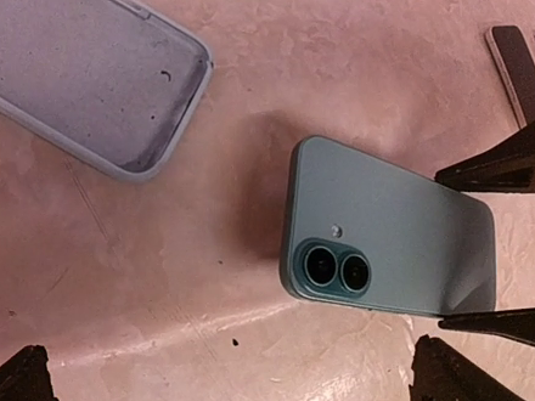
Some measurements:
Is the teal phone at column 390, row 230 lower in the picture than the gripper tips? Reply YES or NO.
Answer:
NO.
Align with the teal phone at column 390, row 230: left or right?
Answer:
Pretty sure it's right.
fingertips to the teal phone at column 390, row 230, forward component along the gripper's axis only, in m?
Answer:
Around 0.087 meters to go.
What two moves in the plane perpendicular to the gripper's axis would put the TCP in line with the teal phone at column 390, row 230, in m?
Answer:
The gripper should go 0.073 meters right and 0.022 meters down.
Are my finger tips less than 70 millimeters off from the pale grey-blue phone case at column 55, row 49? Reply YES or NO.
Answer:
NO.
